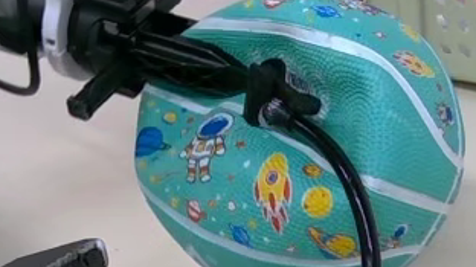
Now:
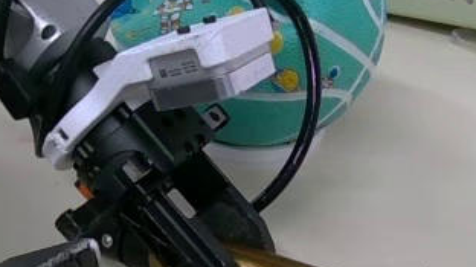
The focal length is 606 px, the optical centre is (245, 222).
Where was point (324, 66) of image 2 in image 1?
[386, 229]
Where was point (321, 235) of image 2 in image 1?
out of view
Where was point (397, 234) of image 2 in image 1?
out of view
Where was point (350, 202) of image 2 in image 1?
out of view
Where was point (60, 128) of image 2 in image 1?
out of view
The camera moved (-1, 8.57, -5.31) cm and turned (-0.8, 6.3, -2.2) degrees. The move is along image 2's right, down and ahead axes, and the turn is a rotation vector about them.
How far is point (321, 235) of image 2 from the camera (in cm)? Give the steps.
In image 1: out of view, so can't triangulate
Estimated depth: about 33.2 cm
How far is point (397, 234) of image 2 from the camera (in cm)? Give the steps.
In image 1: out of view, so can't triangulate
Estimated depth: about 33.9 cm
